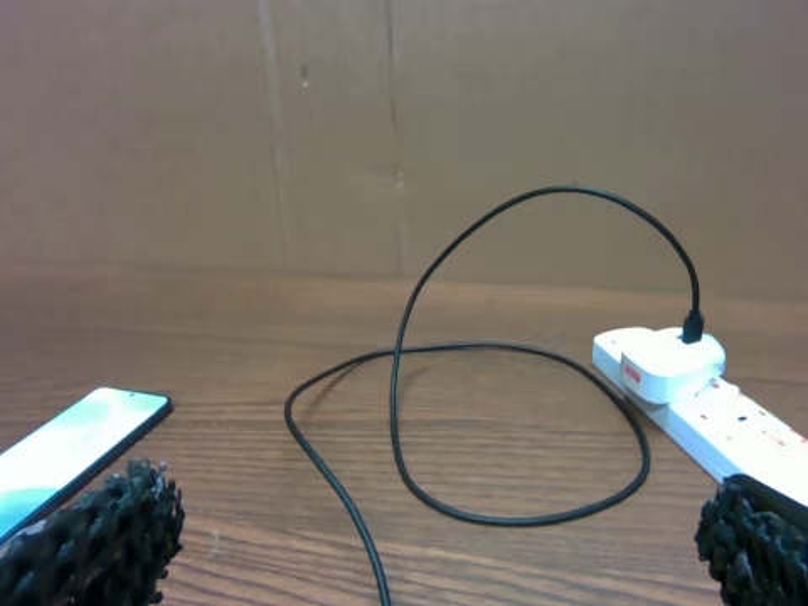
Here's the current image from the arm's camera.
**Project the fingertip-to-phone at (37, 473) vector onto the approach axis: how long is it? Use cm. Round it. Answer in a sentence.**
I'd say 20 cm.

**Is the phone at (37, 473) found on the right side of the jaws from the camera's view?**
no

